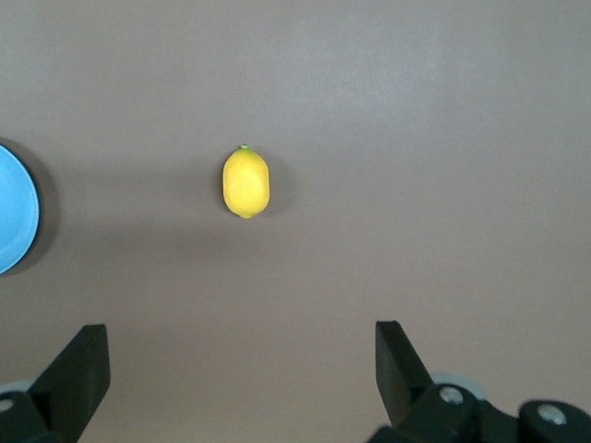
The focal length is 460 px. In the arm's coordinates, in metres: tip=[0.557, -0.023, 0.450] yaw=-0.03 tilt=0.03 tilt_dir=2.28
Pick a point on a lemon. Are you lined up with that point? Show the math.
Lemon: at (244, 169)
Where the gripper would land: (268, 182)
Gap right in the picture: about -0.027 m
Gap up in the picture: about 0.016 m
Picture right, in the arm's axes = (cos(yaw), sin(yaw)) = (cos(-0.03), sin(-0.03)) = (1.000, -0.030)
Picture up, in the arm's axes = (-sin(yaw), cos(yaw)) = (0.030, 1.000)
Move = gap right * picture right + gap up * picture up = -0.027 * (1.000, -0.030) + 0.016 * (0.030, 1.000) = (-0.027, 0.017) m
New position = tip + move = (0.557, -0.023) + (-0.027, 0.017) = (0.530, -0.006) m
Length of the move = sqrt((-0.027)^2 + 0.017^2) = 0.032 m
Lined up (within 0.02 m)? 0.032 >= 0.02, so no
